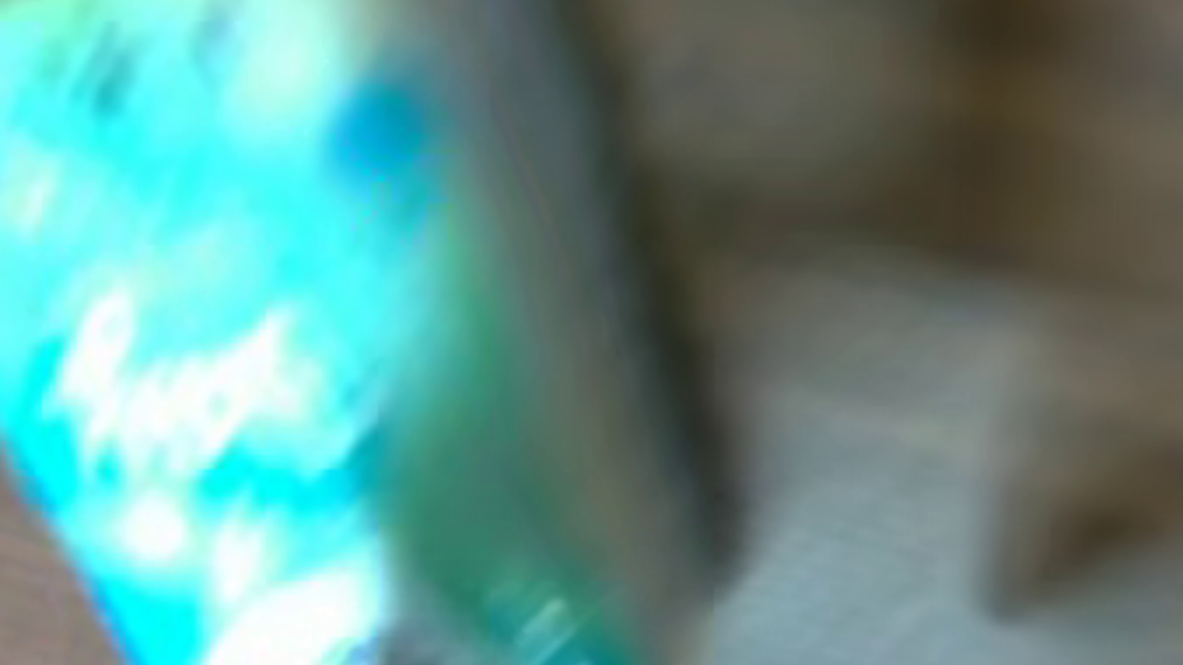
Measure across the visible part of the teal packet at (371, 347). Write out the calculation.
Physical span ≈ 5.3 cm
Edge pixels: (21, 482), (632, 248)
Apparent span = √((632 − 21)² + (482 − 248)²) = 654 px
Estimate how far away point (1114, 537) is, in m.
0.103
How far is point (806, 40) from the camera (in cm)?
8.9
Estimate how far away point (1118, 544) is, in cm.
10.3
